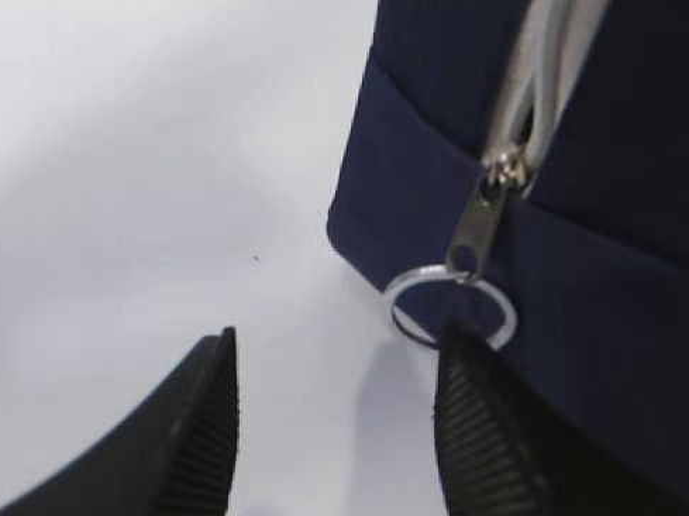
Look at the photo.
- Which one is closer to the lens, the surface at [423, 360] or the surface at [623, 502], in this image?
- the surface at [623, 502]
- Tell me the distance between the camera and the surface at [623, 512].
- 2.8 inches
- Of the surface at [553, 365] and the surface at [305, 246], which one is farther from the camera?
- the surface at [305, 246]
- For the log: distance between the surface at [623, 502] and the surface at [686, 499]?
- 3.9 inches
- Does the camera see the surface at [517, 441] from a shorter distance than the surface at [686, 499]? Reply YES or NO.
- YES
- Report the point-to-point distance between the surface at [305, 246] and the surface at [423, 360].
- 2.5 inches
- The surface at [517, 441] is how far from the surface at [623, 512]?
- 0.6 inches
